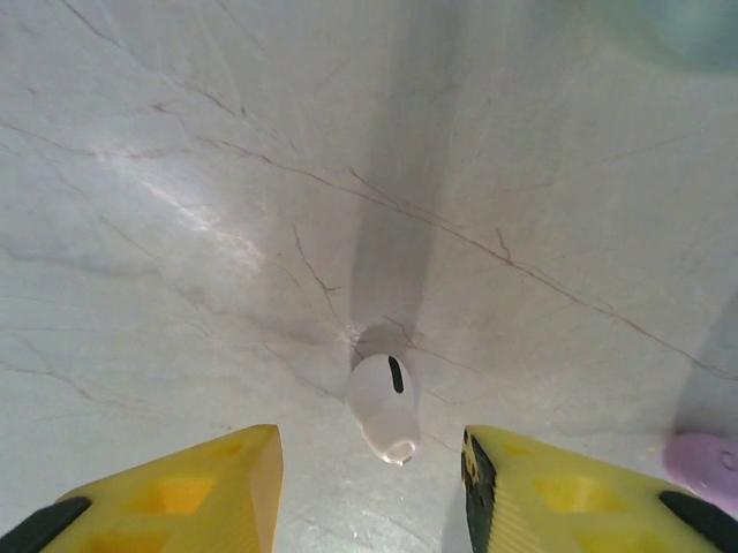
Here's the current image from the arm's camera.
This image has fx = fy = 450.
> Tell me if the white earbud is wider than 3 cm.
No
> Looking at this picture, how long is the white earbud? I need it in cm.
2.4
